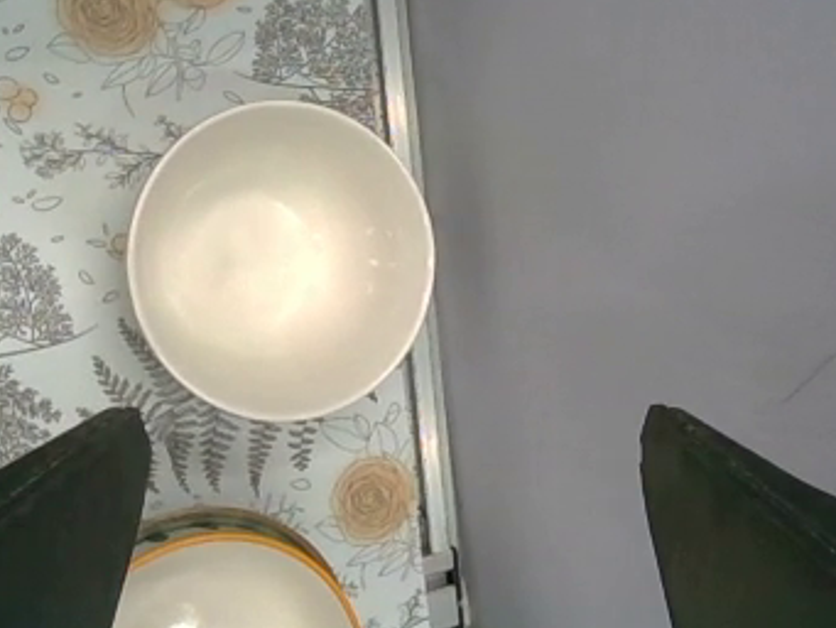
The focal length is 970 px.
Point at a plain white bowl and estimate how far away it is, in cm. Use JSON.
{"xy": [283, 229], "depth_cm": 41.0}
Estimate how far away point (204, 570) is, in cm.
33.0
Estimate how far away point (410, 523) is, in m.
0.450
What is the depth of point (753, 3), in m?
0.286
